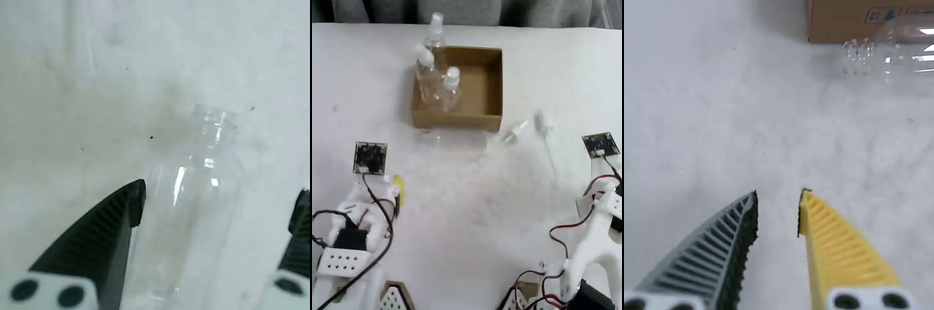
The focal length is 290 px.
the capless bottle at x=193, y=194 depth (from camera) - 152 millimetres
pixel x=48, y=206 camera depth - 144 millimetres
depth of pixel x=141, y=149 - 143 millimetres
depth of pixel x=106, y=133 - 139 millimetres
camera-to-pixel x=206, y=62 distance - 139 millimetres
